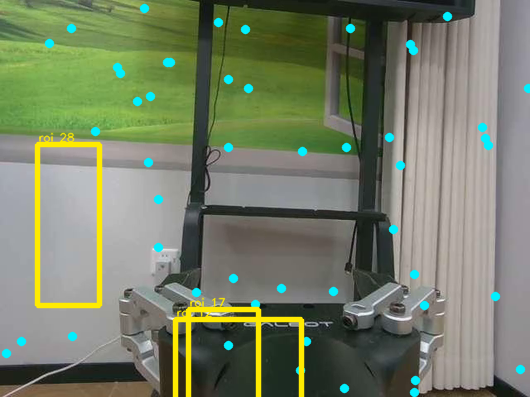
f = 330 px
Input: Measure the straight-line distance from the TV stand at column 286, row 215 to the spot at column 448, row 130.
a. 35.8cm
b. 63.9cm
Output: b
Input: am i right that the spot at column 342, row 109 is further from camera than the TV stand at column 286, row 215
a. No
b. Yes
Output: b
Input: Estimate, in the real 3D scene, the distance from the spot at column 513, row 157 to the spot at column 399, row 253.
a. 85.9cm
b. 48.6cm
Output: b
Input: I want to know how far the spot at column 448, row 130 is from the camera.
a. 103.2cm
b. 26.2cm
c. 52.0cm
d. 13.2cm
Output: a
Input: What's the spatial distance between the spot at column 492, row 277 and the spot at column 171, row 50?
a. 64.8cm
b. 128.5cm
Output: b
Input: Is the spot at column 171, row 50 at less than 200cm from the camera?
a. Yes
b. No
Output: a
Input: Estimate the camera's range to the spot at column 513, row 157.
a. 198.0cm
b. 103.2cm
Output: b
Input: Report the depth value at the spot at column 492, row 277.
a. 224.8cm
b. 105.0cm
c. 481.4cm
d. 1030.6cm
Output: b
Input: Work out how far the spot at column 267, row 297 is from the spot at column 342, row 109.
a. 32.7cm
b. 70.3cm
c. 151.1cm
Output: b
